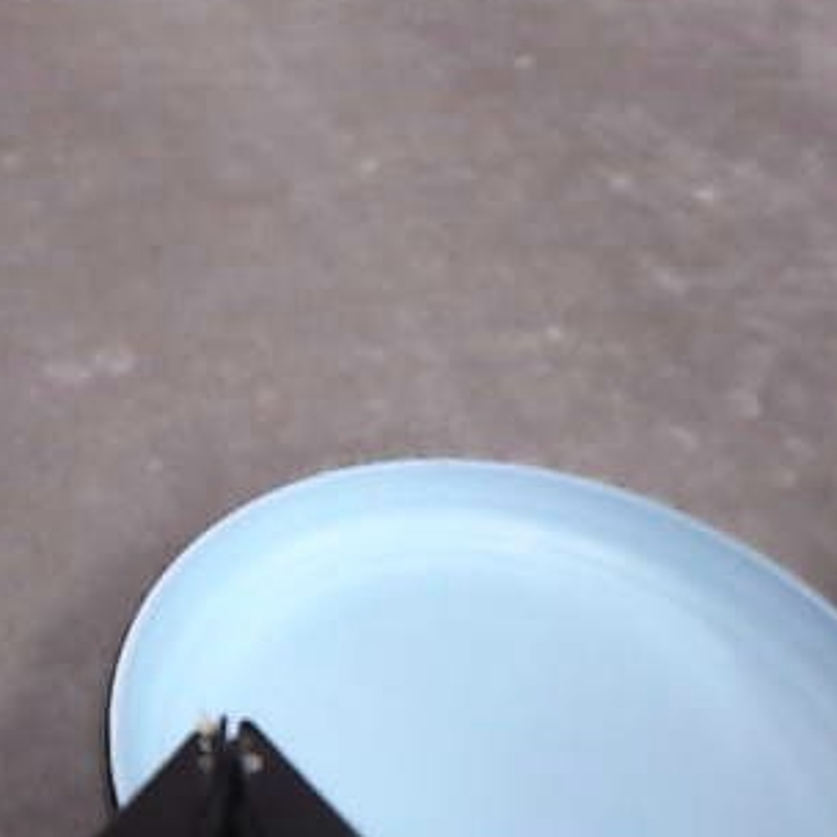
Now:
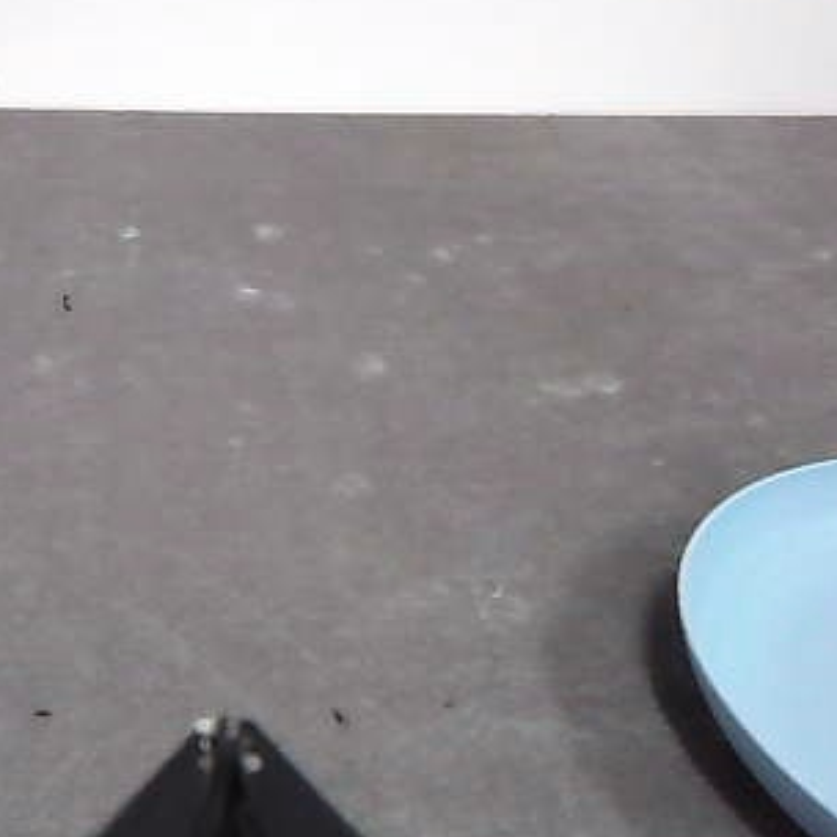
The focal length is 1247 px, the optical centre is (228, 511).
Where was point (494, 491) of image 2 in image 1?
out of view
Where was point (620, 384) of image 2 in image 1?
[133, 359]
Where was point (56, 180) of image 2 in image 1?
out of view
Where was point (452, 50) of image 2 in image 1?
out of view
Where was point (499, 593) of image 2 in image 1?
out of view
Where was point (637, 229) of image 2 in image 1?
[181, 140]
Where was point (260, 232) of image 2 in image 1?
out of view
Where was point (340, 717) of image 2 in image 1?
out of view
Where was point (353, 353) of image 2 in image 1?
out of view
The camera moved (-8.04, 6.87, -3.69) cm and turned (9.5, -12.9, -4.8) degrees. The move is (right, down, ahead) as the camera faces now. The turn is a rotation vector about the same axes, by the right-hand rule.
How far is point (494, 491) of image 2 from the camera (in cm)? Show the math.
Same point in image 1: out of view, so can't triangulate
Estimated depth ≈ 40.1 cm
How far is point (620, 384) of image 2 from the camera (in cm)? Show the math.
Same point in image 1: (133, 359)
Lens distortion: small
Without the rotation = (133, 359) rotated by (-9.5, 12.9, 4.8) degrees = (420, 571)
Parallax in x = 420 - 620 = -200 px
Pixels from centre = 420 - 228 = 192 px
Depth = (focal length · move right - pixels from centre · move ahead) / parallax = (1247 · (-8.04) - 192 · (-3.69)) / (-200) = (-10025.88 - (-708.48)) / (-200) = -9317.4 / (-200) = 46.6 cm
